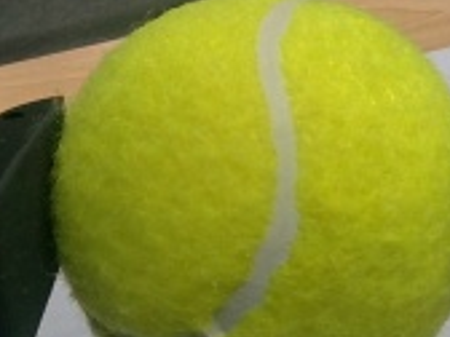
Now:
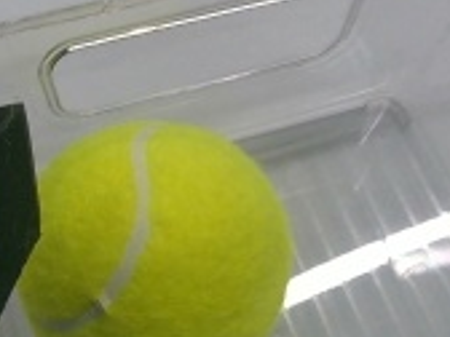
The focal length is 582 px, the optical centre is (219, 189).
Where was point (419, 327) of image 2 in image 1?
out of view
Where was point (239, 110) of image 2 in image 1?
hidden
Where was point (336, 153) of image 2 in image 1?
hidden
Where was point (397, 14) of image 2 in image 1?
hidden
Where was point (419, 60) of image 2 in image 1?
hidden
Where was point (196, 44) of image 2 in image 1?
hidden
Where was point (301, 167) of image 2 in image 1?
out of view
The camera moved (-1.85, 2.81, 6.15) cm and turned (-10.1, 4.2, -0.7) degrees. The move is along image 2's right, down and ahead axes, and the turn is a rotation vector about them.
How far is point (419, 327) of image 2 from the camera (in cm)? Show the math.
Match in image 1: out of view, so can't triangulate
Depth ≈ 17.0 cm
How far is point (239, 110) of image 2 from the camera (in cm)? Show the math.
Match in image 1: hidden, so can't triangulate
Depth ≈ 20.2 cm
